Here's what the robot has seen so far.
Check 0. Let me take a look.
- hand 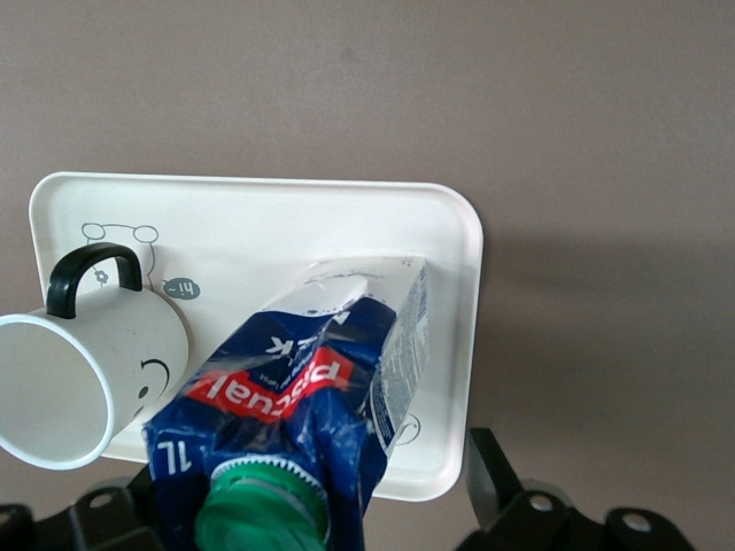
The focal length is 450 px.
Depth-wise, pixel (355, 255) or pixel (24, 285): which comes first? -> Pixel (355, 255).
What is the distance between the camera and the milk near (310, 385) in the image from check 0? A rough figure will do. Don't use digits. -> Twelve centimetres.
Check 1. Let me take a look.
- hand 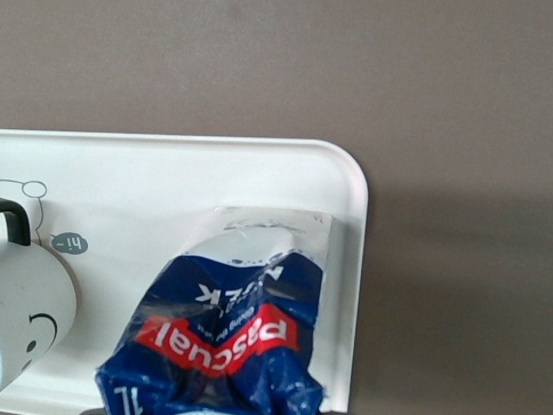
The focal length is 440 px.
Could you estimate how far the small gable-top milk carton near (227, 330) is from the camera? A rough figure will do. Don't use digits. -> Twelve centimetres.
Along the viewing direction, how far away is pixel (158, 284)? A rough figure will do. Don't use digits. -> Fourteen centimetres.
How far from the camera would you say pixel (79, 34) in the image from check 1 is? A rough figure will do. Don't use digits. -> Twenty-eight centimetres.
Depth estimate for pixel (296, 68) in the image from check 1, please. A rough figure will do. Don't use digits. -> Twenty-seven centimetres.
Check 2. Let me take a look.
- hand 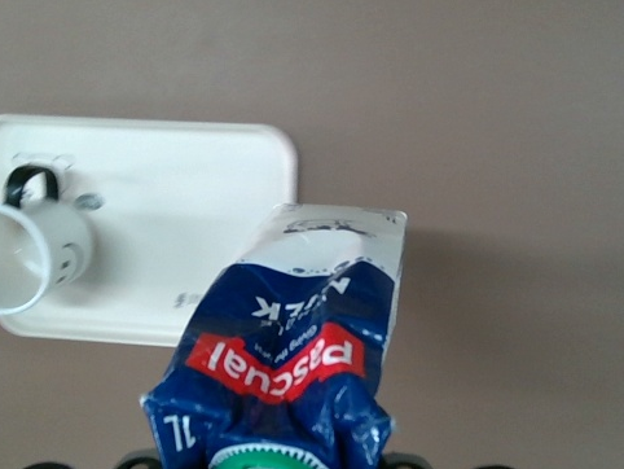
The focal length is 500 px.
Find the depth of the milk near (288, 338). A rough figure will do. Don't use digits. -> Thirteen centimetres.
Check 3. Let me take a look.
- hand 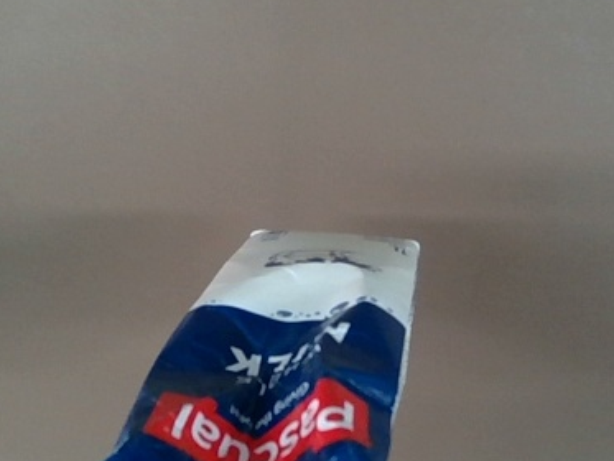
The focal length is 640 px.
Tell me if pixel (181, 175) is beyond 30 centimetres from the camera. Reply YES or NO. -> YES.
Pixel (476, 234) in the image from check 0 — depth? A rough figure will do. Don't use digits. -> Twenty-six centimetres.
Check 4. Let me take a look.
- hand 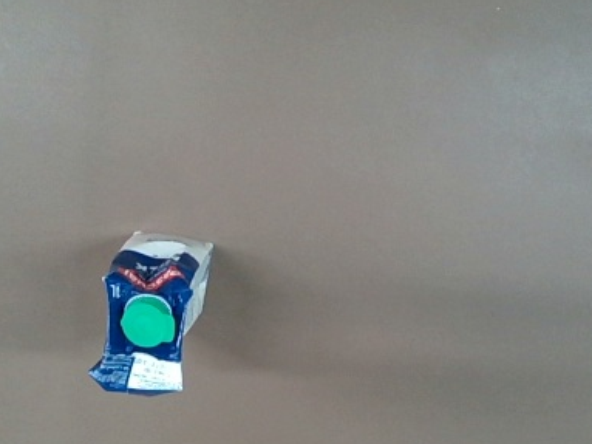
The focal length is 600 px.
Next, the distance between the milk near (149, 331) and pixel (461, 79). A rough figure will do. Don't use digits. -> Thirty-seven centimetres.
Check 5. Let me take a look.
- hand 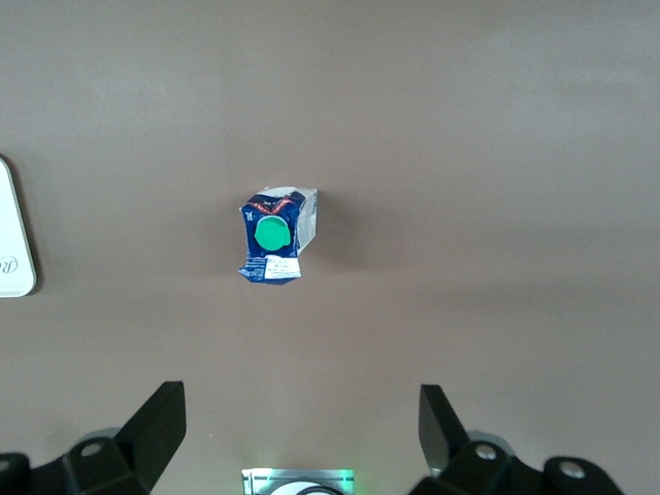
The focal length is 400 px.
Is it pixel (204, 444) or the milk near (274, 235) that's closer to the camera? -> The milk near (274, 235).
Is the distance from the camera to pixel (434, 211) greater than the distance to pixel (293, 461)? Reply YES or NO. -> NO.
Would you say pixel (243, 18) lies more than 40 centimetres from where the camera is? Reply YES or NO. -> YES.
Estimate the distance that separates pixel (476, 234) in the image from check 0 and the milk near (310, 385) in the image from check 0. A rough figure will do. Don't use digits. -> Eighteen centimetres.
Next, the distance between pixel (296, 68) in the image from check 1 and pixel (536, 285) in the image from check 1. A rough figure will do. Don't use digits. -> Twenty centimetres.
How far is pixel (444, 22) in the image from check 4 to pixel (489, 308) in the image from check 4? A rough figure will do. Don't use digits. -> Twenty-seven centimetres.
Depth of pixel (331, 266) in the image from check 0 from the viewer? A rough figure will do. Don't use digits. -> Twenty-eight centimetres.
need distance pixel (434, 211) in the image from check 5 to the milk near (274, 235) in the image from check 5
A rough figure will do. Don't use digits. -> Twenty-eight centimetres.
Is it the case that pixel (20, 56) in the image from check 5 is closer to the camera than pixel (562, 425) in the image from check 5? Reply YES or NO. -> YES.
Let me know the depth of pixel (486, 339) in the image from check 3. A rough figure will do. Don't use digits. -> Fifty-one centimetres.
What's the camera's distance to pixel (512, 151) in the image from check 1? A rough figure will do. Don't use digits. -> Twenty-six centimetres.
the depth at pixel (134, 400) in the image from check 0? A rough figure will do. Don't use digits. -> Twenty-six centimetres.
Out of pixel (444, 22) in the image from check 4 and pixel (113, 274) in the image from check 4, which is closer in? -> Pixel (113, 274) in the image from check 4.
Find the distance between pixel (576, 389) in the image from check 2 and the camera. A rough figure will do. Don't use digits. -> Forty-nine centimetres.
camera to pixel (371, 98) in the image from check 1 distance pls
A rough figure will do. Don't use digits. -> Twenty-six centimetres.
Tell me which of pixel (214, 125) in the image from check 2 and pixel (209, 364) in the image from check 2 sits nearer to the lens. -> Pixel (209, 364) in the image from check 2.
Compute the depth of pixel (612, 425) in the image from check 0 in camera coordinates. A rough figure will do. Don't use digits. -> Twenty-nine centimetres.
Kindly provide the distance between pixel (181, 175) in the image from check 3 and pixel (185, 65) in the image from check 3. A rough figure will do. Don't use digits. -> Eight centimetres.
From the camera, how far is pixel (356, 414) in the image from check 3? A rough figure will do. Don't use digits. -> Twelve centimetres.
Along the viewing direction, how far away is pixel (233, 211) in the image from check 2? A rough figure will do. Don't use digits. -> Forty-eight centimetres.
